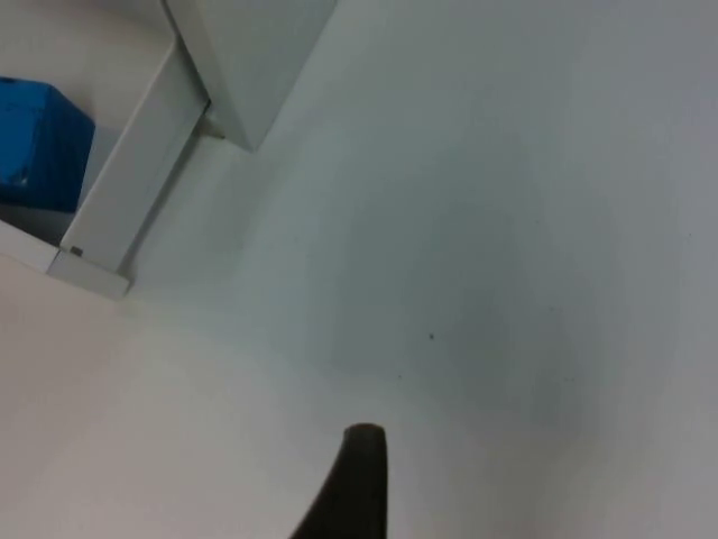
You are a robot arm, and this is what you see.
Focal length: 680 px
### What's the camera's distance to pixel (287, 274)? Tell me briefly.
Around 371 mm.

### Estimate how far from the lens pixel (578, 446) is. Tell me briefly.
Approximately 345 mm.

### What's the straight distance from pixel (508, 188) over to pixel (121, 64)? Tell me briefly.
They're about 223 mm apart.

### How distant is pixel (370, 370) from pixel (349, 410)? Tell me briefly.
About 24 mm apart.

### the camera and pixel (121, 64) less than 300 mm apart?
No

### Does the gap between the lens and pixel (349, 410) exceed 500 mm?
No

